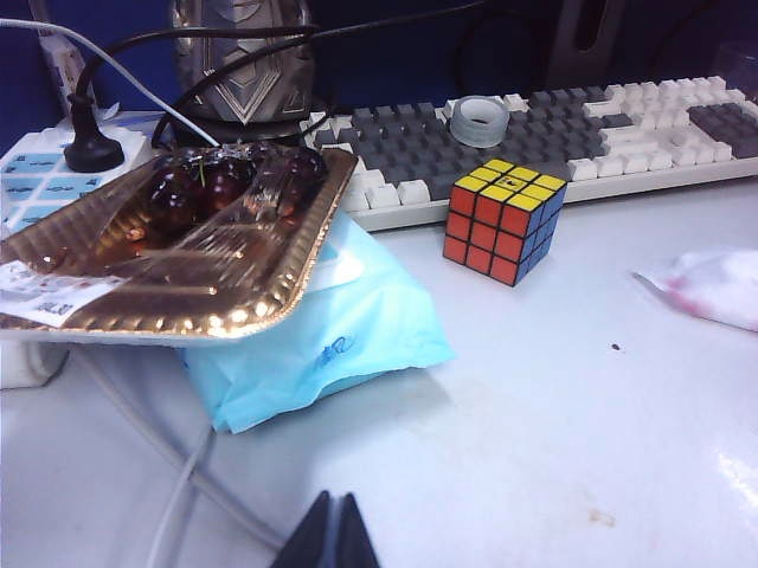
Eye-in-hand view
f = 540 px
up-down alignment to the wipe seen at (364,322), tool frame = down 5.6cm
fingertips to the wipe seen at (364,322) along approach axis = 14.4cm
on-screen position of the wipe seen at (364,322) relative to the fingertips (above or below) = above
